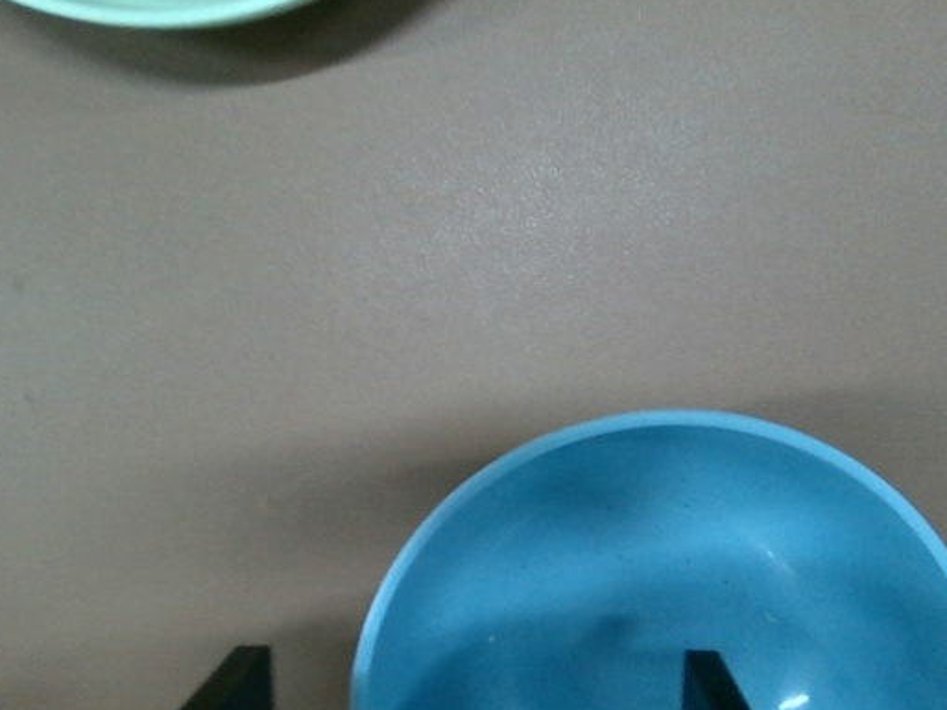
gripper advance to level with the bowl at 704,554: 2.6 cm
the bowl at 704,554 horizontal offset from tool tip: 5.8 cm to the right
